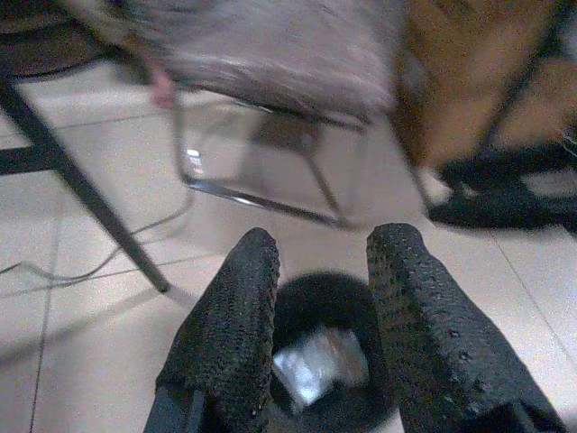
How much farther than the point at (60,352) is the point at (424,87) from the camera? Answer in a sentence.
Answer:
It's 16.1 cm deeper.
Is the point at (35,397) at less than 40 cm from the camera? Answer yes or no.
Answer:
no
Give the depth of the point at (296,192) relative to the camera. Tell me briefly.
Answer:
Estimated at 98.5 cm.
What's the depth of the point at (134,364) in this frame? Tell me briefly.
Answer:
Somewhere near 76.2 cm.
Give me the direct distance from the point at (35,397) to the point at (424,87). Answer in a sentence.
Answer:
It comes to 110.2 cm.
Range to the point at (462,128)? Tell me briefly.
Answer:
Looks like 91.4 cm.
